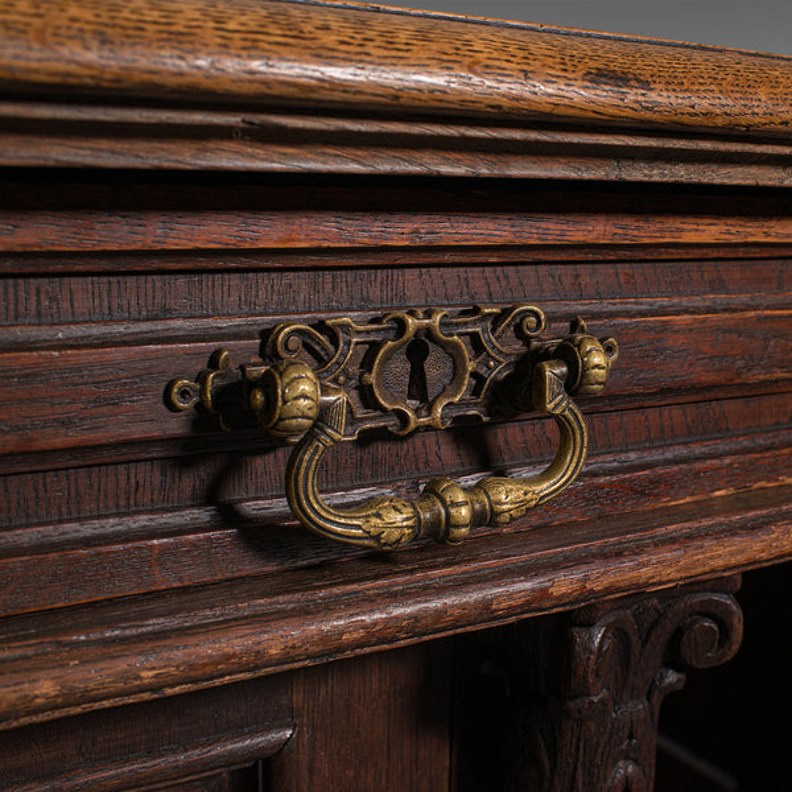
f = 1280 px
Measure the keyhole for me, longest side. Use millimeters.
Answer: 21 mm
Give me the range from the camera to the brass hardware. Use millimeters.
Answer: 426 mm
What's your best estimate of how long the brass hardware is? Use millimeters.
Answer: 141 mm
I want to know how far the keyhole is from the camera. Use millimeters.
Answer: 424 mm
